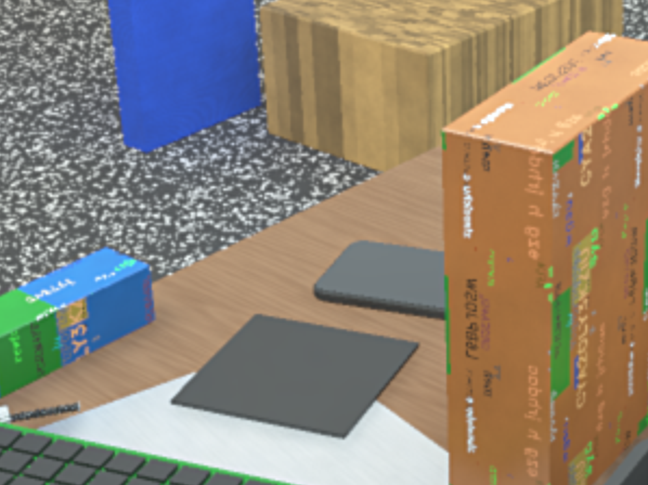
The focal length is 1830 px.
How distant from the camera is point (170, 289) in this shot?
1165 mm

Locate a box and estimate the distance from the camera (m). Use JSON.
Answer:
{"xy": [562, 271], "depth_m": 0.849}

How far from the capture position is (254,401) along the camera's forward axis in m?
1.026

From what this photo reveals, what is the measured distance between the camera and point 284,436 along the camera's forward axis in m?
0.998

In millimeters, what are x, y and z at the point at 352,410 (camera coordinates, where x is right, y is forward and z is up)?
(16, 1013, -93)

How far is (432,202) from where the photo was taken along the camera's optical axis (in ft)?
4.141

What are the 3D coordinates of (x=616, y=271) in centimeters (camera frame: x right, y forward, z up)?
(14.5, 90.3, -1.4)

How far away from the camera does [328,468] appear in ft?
3.170

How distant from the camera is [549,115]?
0.851 m

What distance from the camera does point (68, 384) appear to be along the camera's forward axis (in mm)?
1064

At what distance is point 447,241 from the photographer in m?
0.868
